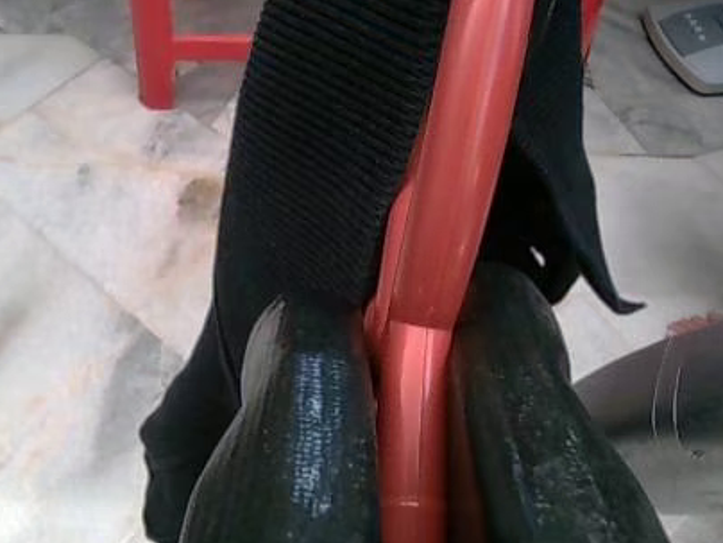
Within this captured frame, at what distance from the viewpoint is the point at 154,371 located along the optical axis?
2.982ft

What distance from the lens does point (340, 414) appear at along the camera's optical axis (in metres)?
0.07

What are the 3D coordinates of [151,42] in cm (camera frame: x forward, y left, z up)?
(107.9, 31.9, 34.7)

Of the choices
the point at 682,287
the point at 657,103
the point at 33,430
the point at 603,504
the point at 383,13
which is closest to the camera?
the point at 603,504

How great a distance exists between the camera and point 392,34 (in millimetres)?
85

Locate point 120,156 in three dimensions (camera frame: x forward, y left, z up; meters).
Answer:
(1.089, 0.369, 0.175)

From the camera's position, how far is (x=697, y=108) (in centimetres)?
123.6

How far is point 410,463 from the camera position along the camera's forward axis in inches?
2.86

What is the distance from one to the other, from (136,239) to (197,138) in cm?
20.3

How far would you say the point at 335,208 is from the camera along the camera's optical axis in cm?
9.7

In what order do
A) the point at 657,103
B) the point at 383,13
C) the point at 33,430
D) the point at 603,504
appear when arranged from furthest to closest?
1. the point at 657,103
2. the point at 33,430
3. the point at 383,13
4. the point at 603,504

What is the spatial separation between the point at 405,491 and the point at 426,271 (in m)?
0.02

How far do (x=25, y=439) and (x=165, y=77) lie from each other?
1.915 ft

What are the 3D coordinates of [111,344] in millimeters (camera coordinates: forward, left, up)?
(924, 325, -96)

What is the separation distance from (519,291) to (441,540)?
0.102 feet

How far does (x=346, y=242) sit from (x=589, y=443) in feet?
0.14

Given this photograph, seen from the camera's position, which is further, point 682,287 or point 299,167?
point 682,287

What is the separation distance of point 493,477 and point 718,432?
0.34m

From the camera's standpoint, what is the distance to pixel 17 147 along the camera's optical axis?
3.560 feet

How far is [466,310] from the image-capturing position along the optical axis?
8.3cm

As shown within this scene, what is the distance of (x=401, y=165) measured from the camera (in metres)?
0.09

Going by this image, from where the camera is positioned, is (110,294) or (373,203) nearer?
(373,203)

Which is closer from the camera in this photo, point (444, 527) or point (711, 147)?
point (444, 527)
